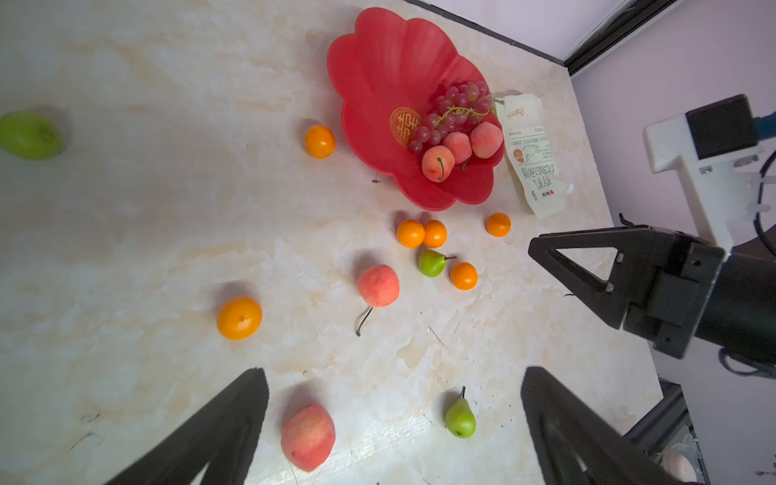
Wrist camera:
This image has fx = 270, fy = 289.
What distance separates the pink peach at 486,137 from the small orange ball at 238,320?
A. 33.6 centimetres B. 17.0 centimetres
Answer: A
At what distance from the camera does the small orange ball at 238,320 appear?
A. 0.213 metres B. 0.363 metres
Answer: A
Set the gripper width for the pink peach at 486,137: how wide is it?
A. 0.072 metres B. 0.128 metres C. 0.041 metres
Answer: C
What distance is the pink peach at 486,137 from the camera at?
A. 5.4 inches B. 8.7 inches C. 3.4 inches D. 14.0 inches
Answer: D
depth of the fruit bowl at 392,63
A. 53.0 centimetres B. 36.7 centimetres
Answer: B
